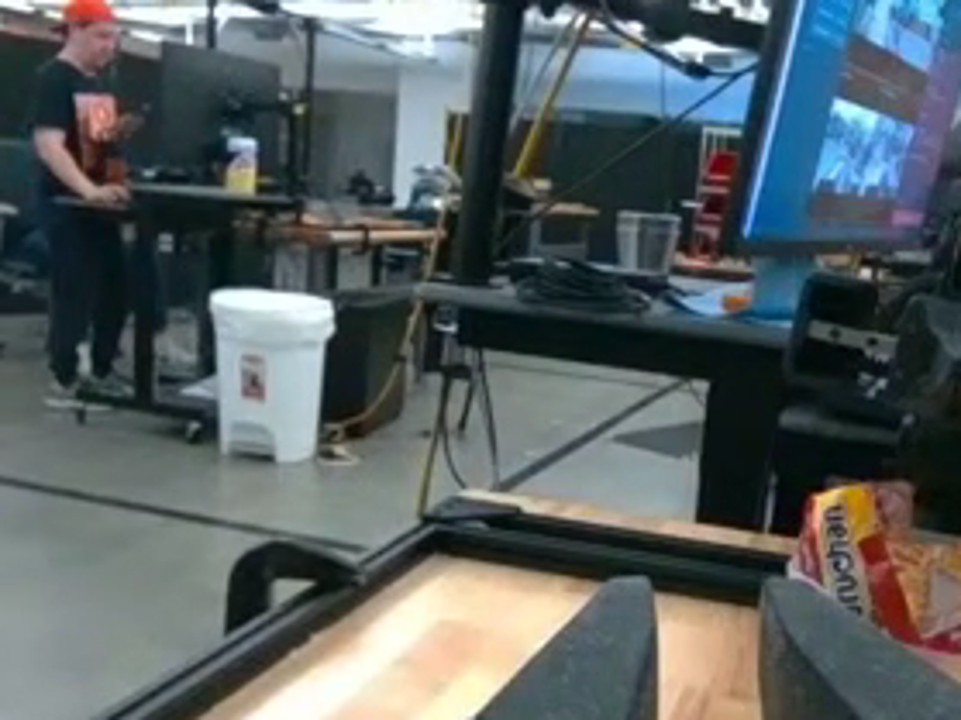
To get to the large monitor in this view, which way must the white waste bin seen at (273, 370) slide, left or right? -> right
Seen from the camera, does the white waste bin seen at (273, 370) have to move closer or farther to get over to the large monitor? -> closer
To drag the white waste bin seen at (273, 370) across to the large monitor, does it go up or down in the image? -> up
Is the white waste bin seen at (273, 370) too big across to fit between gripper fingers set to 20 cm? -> yep
